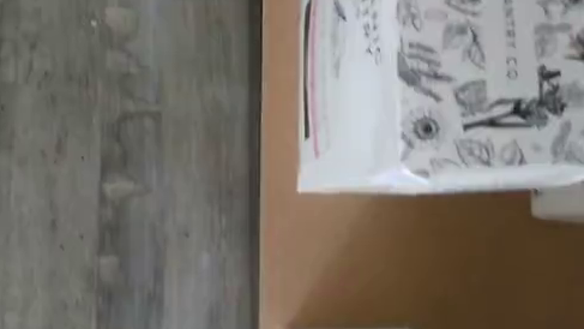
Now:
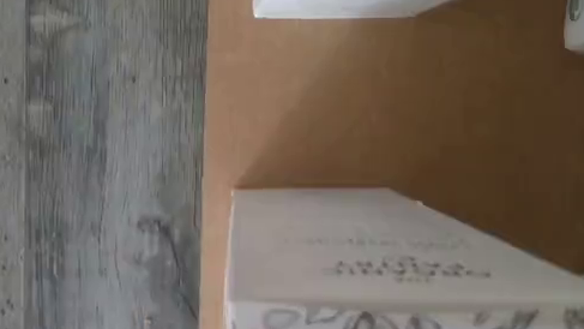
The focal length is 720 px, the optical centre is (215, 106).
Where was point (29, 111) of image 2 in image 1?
[100, 262]
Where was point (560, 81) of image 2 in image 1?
[529, 241]
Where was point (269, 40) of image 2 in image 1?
[308, 210]
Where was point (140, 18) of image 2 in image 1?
[192, 185]
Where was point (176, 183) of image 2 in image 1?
[222, 323]
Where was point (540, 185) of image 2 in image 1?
[520, 324]
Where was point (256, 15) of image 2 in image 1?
[298, 190]
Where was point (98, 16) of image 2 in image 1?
[158, 183]
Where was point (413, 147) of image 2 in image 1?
[422, 294]
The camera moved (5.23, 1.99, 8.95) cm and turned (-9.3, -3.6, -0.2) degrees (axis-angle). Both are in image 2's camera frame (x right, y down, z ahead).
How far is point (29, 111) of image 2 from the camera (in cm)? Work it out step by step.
In image 1: (100, 262)
Lens distortion: small
Corrected for the turn = (100, 262) rotated by (9.3, 3.6, 0.2) degrees = (148, 142)
Parallax in x = 148 - 29 = 119 px
Pixels from centre = 148 - 215 = -67 px
Depth = (focal length · move right - pixels from centre · move ahead) / parallax = (720 · 5.23 - (-67) · 8.95) / 119 = (3765.6 - (-599.65)) / 119 = 4365.25 / 119 = 36.7 cm
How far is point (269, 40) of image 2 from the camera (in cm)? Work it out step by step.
In image 1: (308, 210)
Lens distortion: small
Corrected for the turn = (308, 210) rotated by (9.3, 3.6, 0.2) degrees = (353, 93)
Parallax in x = 353 - 269 = 84 px
Pixels from centre = 353 - 215 = 138 px
Depth = (focal length · move right - pixels from centre · move ahead) / parallax = (720 · 5.23 - 138 · 8.95) / 84 = (3765.6 - 1235.1) / 84 = 2530.5 / 84 = 30.1 cm
